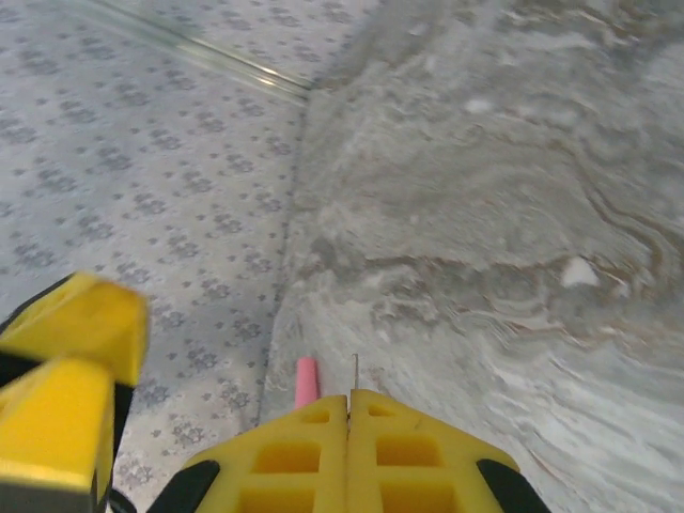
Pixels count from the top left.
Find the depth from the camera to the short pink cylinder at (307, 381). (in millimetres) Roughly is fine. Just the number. 496
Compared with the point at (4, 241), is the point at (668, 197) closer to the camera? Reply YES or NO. YES
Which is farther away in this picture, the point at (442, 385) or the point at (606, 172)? point at (442, 385)
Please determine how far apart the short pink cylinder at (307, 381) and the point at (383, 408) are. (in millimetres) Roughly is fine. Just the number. 433
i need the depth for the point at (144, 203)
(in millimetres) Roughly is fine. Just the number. 674
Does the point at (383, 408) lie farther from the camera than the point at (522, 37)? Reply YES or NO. NO
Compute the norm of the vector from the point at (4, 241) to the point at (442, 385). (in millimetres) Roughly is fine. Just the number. 620
